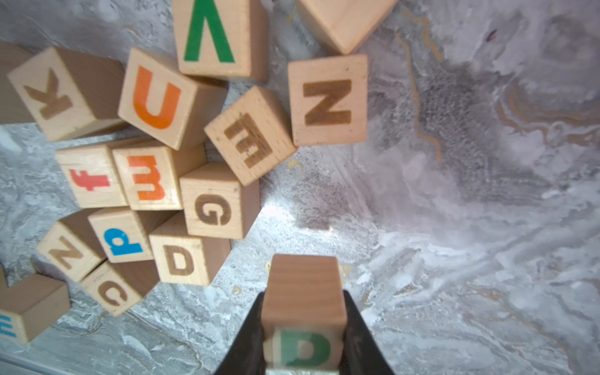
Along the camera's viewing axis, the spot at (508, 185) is 11 centimetres out.
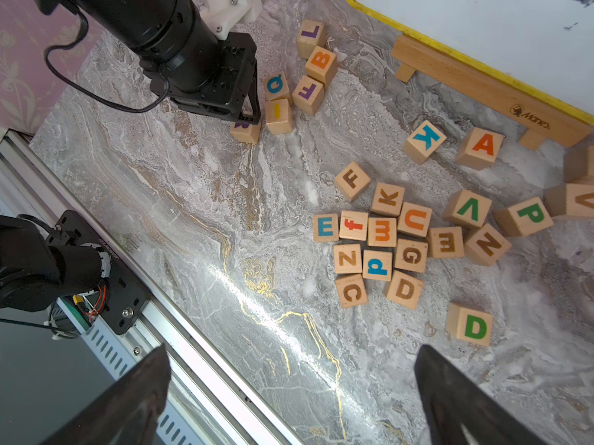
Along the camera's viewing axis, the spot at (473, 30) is 24 centimetres out.
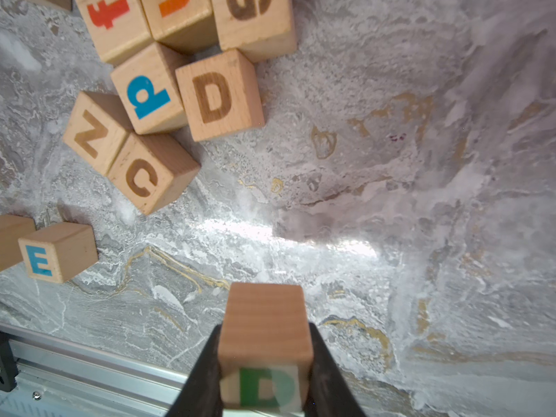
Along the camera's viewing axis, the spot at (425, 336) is 15 centimetres out.
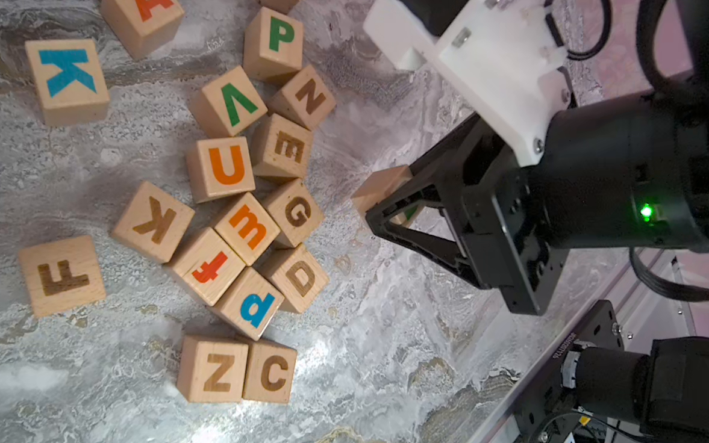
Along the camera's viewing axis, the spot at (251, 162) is 25 centimetres out.
